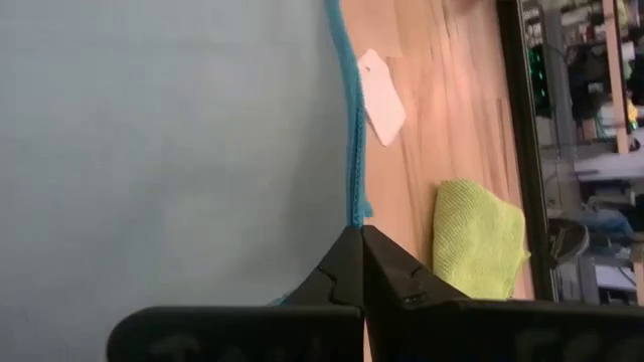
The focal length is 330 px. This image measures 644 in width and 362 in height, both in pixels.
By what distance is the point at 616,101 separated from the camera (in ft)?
6.887

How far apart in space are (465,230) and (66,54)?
0.211m

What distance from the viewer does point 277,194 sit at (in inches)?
5.22

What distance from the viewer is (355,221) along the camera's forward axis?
144mm

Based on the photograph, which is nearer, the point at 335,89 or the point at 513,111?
the point at 335,89

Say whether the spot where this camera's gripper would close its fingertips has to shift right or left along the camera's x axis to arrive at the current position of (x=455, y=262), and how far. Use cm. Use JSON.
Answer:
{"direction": "right", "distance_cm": 7.2}

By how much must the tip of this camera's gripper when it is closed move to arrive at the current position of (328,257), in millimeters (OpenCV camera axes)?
(-9, 0, -30)

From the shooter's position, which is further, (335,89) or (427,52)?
(427,52)

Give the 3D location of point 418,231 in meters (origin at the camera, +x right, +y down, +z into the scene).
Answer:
(0.060, 0.031, 0.209)

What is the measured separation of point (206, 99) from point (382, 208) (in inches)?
4.35

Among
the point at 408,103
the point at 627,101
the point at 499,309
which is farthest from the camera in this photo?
the point at 627,101

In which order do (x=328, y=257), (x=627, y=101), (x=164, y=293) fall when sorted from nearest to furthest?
1. (x=328, y=257)
2. (x=164, y=293)
3. (x=627, y=101)

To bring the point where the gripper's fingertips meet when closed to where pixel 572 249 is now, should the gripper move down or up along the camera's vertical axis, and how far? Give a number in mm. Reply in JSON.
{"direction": "down", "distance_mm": 61}

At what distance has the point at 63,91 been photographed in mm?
86

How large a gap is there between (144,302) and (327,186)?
0.086 metres

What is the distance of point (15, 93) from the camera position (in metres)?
0.079

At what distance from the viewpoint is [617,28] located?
2.100m

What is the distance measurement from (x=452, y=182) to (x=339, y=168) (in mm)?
99

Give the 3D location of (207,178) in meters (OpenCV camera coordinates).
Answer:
(-0.040, -0.002, 0.112)

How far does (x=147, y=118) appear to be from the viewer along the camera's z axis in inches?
3.92

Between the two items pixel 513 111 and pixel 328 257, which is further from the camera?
pixel 513 111

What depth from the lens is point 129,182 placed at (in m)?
0.095

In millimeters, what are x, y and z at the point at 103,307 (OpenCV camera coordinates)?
(-60, 34, 88)

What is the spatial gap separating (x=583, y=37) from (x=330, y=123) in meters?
2.863

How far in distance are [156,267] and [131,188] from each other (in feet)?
0.082

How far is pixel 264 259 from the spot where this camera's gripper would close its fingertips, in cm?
3.9

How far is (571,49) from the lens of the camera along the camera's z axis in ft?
7.384
